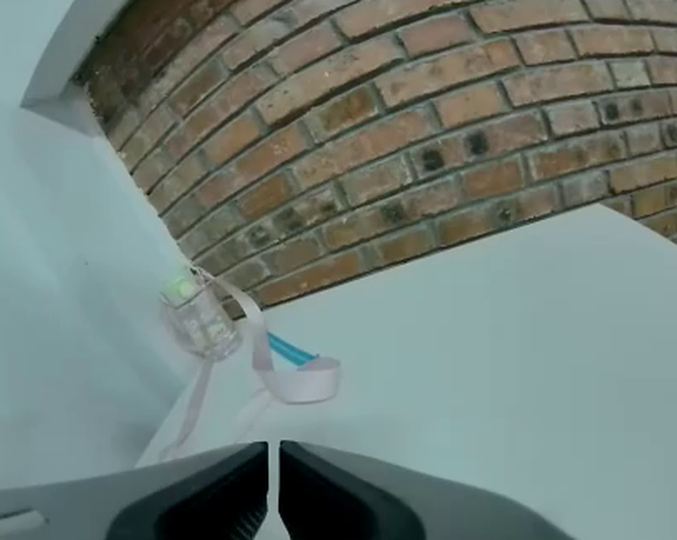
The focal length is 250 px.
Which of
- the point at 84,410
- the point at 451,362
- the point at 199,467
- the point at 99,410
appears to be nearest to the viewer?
the point at 199,467

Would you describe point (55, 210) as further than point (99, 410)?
No

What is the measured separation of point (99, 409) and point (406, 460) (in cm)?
57.9

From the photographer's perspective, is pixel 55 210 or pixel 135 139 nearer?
pixel 55 210

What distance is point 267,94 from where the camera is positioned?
1.216 ft

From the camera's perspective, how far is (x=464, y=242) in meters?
0.444

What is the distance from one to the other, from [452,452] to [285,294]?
1.375 feet

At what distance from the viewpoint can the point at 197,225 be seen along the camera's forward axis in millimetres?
469

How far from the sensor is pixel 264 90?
14.50 inches

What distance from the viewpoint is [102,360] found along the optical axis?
1.179 ft

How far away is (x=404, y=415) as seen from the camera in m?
0.206

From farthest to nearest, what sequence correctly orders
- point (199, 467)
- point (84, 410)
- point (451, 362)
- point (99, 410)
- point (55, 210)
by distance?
point (99, 410)
point (84, 410)
point (55, 210)
point (451, 362)
point (199, 467)

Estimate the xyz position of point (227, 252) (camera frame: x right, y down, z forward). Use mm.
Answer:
(-225, -42, 490)

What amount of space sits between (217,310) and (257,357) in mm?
116

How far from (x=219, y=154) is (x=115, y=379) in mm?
518

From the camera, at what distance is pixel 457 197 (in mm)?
417

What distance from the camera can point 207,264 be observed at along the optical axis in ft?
1.658

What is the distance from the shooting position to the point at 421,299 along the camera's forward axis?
0.359m

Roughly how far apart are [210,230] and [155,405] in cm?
43.3

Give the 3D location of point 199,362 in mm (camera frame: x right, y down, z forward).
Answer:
(-276, 182, 428)

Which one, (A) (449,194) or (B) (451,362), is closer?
(B) (451,362)

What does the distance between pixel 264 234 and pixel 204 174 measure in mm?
163

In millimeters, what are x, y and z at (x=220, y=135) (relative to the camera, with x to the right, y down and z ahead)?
(-192, -245, 399)
